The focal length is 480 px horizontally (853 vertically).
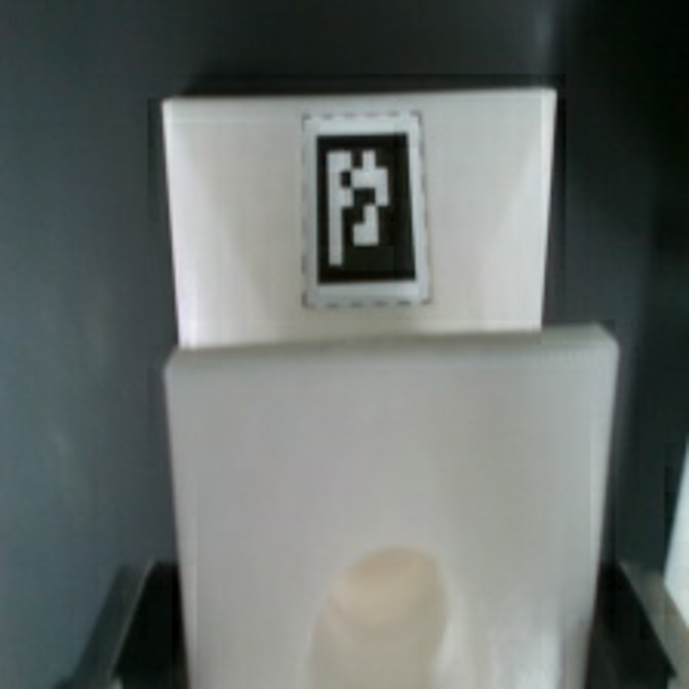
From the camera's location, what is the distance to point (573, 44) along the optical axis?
12.1 centimetres

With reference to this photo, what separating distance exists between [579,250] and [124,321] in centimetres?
12.1

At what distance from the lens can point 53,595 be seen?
0.462 ft

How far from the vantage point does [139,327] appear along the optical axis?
0.421 feet

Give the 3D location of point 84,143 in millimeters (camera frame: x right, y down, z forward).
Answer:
(-65, -27, 120)

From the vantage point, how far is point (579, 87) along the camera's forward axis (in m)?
0.123

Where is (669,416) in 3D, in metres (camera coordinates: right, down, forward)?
(0.092, 0.013, 0.140)

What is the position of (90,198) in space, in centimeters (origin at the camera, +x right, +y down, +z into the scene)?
(-6.5, -2.0, 12.3)

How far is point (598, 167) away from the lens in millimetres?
127

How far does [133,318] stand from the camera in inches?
5.04

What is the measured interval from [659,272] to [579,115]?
0.035 m

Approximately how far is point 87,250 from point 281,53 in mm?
58

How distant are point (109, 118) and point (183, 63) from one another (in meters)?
0.020

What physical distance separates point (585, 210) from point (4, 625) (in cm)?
17.7

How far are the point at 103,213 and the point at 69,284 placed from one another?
1.4 centimetres

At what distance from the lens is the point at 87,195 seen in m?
0.123

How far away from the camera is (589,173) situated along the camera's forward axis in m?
0.127

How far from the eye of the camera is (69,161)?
0.121 m
